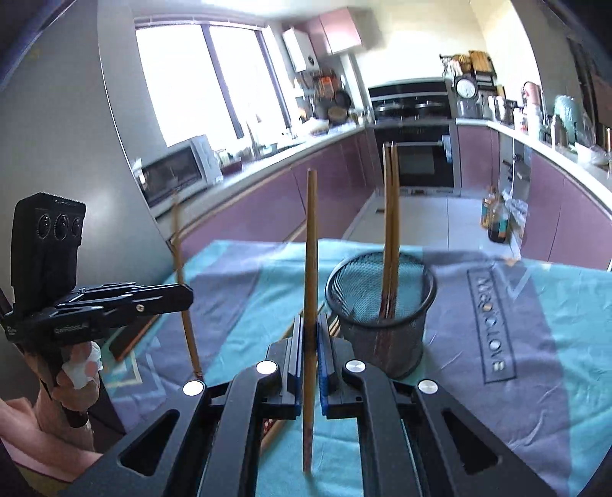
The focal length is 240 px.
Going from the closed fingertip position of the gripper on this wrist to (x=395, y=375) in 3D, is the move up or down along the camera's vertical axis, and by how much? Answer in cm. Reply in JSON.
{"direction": "down", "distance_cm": 6.6}

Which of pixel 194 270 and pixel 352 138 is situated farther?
pixel 352 138

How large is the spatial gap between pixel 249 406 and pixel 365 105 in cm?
290.9

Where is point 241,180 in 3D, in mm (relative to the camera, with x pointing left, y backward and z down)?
(259, -852, -331)

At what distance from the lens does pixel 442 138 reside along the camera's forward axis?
1.655 m

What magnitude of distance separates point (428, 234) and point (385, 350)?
5.493 feet

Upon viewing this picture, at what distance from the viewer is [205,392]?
0.066 meters

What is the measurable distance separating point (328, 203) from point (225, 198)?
82.6cm

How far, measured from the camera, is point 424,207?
1929 mm

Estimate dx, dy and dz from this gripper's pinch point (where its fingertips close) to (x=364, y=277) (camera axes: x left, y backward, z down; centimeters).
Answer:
(-5.1, -8.5, -2.5)

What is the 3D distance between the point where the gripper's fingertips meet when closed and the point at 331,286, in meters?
0.069

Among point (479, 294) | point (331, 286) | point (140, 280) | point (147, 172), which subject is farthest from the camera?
point (147, 172)

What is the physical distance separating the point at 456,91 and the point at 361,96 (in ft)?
3.578

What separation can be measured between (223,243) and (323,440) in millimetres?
514

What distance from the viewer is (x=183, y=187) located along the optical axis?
82.8cm

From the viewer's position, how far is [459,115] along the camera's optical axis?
5.070ft

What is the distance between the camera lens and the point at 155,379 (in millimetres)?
260

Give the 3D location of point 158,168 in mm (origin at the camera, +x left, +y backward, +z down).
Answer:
(575, -718, -373)

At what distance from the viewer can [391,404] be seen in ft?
0.205

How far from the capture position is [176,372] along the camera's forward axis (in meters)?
0.268

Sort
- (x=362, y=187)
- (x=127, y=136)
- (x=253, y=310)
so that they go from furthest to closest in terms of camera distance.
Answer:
(x=362, y=187), (x=127, y=136), (x=253, y=310)

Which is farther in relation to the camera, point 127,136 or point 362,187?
point 362,187

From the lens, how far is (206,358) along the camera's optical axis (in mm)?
283

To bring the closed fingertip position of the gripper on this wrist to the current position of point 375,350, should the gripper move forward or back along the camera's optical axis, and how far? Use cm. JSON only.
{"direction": "forward", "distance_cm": 4.3}

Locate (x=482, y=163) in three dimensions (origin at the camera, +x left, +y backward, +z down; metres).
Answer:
(-1.600, -1.570, -0.938)

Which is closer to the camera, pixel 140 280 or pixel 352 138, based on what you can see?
pixel 140 280

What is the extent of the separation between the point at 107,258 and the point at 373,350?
0.573 m
